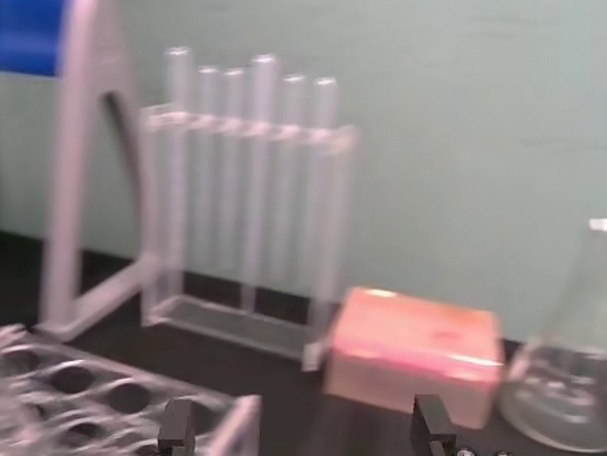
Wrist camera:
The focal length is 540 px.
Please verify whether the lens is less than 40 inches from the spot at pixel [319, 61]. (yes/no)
Yes
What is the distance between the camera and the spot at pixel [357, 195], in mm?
815 millimetres
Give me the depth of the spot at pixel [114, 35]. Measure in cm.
42.0 centimetres
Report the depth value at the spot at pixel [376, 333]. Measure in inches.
15.4 inches
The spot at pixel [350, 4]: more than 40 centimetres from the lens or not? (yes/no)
Yes
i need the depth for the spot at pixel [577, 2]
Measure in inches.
26.1 inches
